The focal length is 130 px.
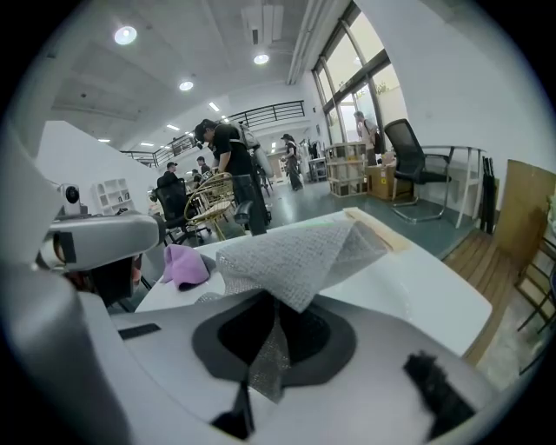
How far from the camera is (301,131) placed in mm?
4770

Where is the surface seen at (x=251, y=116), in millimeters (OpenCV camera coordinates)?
(-1223, -4426, 4424)

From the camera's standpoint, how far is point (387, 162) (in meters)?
1.691

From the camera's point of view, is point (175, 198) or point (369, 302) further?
point (175, 198)

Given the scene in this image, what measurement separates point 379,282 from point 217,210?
1.114 m

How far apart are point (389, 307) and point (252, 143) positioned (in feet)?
5.179

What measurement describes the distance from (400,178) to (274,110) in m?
5.532

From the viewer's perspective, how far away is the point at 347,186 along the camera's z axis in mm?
2005

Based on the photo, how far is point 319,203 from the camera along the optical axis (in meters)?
2.071

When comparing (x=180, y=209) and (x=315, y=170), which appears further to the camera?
(x=315, y=170)

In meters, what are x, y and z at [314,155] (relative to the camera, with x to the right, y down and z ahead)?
(1.213, -2.558, 4.426)

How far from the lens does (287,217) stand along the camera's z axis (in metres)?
1.838

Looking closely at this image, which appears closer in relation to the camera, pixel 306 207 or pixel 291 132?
pixel 306 207

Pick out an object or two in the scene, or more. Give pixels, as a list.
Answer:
- grey towel (299, 252)

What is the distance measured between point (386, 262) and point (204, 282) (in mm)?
366

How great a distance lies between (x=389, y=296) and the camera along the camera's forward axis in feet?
0.418

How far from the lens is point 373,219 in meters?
0.278

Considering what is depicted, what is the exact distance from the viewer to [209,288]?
0.785 feet
